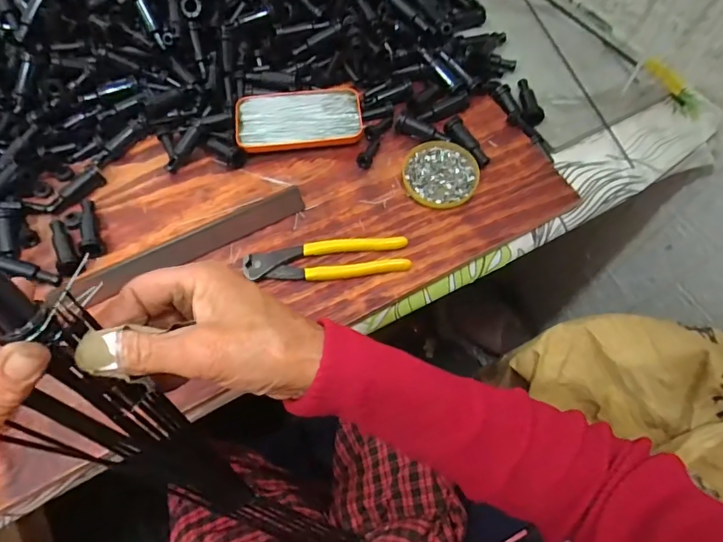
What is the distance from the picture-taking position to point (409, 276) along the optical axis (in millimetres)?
493

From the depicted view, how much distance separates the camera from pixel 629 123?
1.964 ft

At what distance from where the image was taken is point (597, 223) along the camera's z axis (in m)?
0.87

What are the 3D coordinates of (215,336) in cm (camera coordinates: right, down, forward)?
(-7.3, 3.3, 24.0)

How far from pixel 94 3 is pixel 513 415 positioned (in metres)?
0.64

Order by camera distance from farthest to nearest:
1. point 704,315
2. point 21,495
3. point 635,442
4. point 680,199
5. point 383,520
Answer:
point 704,315, point 680,199, point 383,520, point 21,495, point 635,442

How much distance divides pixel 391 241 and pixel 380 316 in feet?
0.26

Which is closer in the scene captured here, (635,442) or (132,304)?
(132,304)

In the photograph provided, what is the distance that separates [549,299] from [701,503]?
0.85 meters

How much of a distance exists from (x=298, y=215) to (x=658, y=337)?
508 millimetres

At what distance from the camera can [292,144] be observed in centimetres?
55.6

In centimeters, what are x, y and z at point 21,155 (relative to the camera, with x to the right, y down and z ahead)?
(-36.6, -12.5, 51.5)

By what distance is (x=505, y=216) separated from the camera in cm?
51.9

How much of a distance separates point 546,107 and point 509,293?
2.054 feet

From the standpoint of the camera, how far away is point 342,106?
0.57 metres

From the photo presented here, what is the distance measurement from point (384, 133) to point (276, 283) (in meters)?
0.22

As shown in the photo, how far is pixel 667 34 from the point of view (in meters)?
0.59

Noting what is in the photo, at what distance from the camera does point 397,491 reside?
513 mm

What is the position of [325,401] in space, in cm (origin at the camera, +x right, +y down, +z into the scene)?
(-1.9, 7.0, 25.8)

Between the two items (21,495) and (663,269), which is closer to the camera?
(21,495)

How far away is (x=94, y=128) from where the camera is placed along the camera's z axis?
21.71 inches

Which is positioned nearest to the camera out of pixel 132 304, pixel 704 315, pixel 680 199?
pixel 132 304
